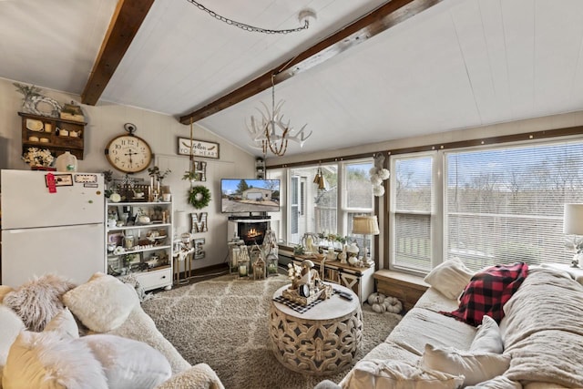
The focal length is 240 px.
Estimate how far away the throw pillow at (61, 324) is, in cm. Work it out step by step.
Edges: (43, 330), (79, 329)
Physical span ~ 20.2 cm
Span in the image = sqrt((79 - 43)**2 + (330 - 329)**2) = 36 px
Distance from the camera = focal length * physical span / span in the image = 240 * 20.2 / 36 = 134.7 cm
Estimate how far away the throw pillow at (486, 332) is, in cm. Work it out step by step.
Edges: (486, 315), (486, 352)
Physical span ~ 21.8 cm
Span in the image = 352 - 315 = 37 px
Distance from the camera = focal length * physical span / span in the image = 240 * 21.8 / 37 = 141.4 cm
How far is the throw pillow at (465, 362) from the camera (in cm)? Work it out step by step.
Edges: (420, 361), (504, 372)
Physical span ~ 36.8 cm
Span in the image = sqrt((504 - 420)**2 + (372 - 361)**2) = 85 px
Distance from the camera = focal length * physical span / span in the image = 240 * 36.8 / 85 = 103.9 cm
